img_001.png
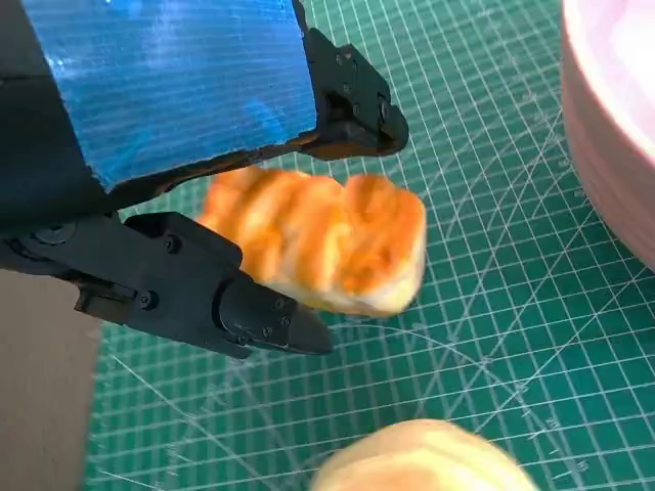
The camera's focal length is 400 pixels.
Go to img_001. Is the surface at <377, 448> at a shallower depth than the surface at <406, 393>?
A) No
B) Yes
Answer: B) Yes
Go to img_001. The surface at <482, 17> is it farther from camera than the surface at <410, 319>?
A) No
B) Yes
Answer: B) Yes
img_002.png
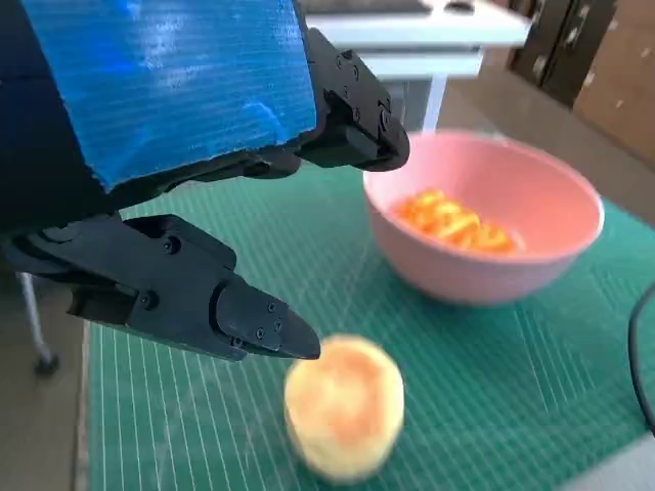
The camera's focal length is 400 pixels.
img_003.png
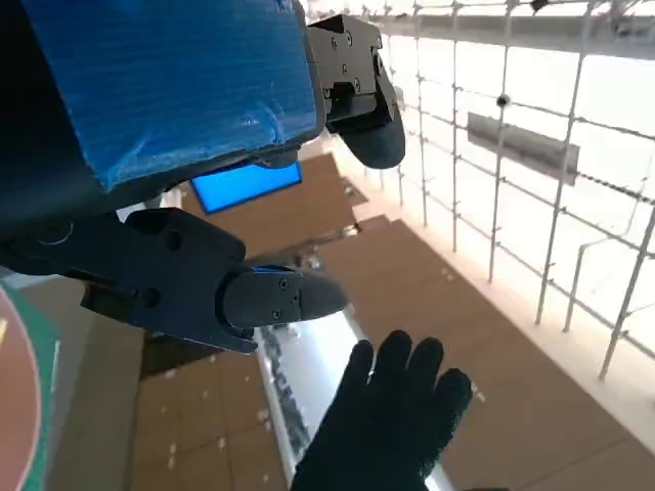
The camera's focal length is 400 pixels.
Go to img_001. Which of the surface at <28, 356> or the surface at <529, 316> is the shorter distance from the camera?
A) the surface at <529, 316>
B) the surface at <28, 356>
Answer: A) the surface at <529, 316>
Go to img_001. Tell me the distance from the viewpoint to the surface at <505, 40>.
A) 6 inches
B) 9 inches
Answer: B) 9 inches
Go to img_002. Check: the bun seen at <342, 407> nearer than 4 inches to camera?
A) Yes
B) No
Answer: B) No
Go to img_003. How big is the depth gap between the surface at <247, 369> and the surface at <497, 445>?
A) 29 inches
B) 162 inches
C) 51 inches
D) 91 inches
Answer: A) 29 inches
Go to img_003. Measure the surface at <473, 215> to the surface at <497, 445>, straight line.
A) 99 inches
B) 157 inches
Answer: A) 99 inches
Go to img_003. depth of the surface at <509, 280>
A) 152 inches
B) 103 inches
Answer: A) 152 inches
